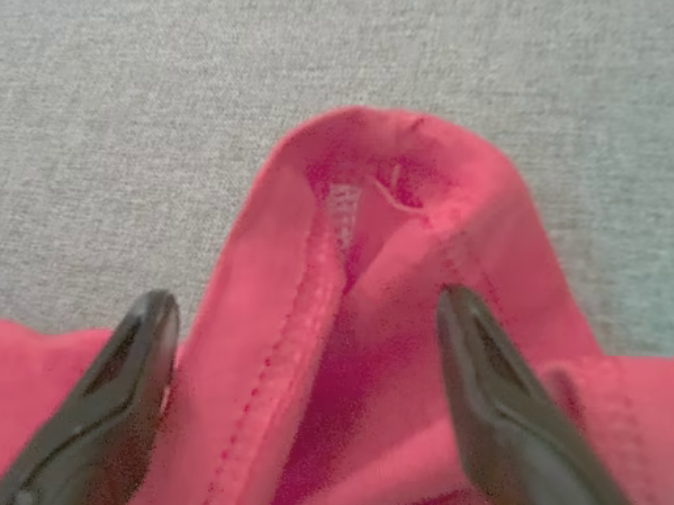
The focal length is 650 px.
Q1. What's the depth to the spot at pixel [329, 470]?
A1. Approximately 4.1 inches.

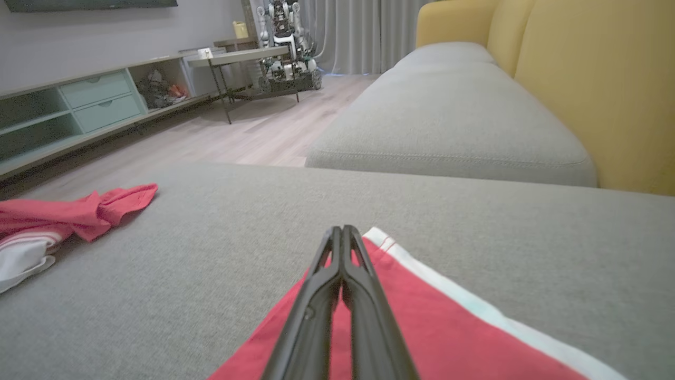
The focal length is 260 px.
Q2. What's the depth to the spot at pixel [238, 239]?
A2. Approximately 10.0 inches.

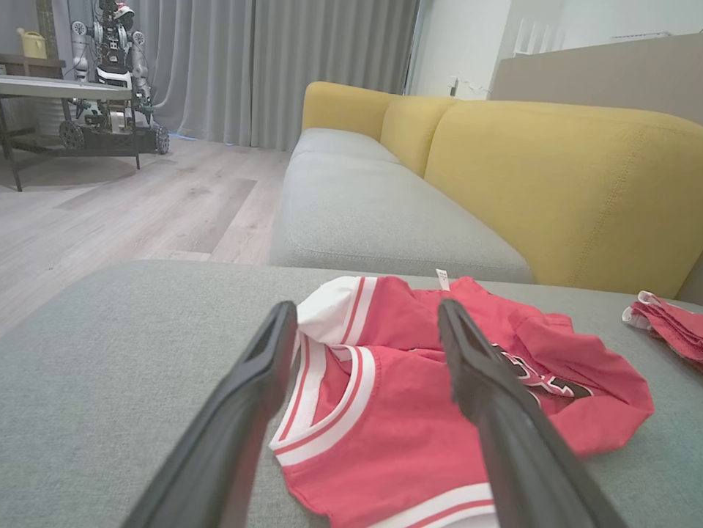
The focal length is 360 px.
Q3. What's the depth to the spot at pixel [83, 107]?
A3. Approximately 88.3 inches.

